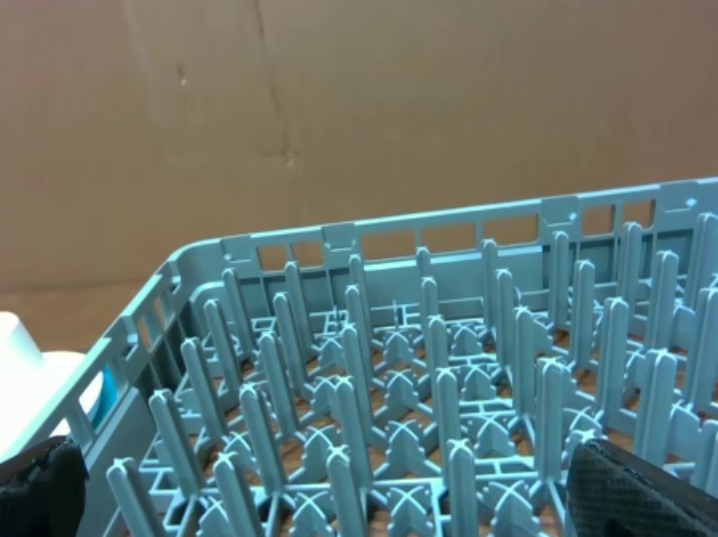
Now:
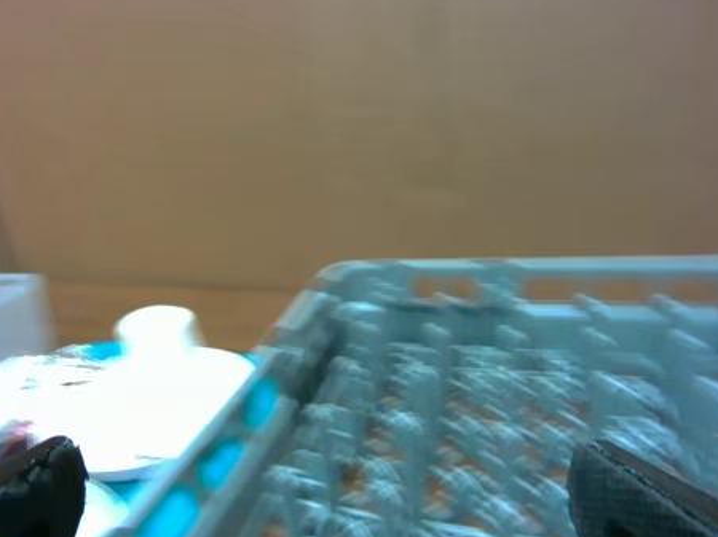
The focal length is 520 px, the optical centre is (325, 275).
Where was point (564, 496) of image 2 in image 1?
[409, 434]
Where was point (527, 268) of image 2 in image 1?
[363, 227]
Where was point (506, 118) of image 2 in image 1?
[334, 84]
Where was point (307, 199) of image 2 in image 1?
[146, 182]
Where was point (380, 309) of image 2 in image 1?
[229, 285]
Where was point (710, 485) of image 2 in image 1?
[529, 398]
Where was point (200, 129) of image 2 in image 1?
[12, 114]
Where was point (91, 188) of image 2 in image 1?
out of view
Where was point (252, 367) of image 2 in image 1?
[86, 363]
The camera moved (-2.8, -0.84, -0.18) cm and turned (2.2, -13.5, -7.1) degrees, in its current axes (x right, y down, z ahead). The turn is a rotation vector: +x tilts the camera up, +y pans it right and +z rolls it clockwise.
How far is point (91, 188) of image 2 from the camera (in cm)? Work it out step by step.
Same point in image 1: out of view, so can't triangulate
Estimated depth: about 80.6 cm
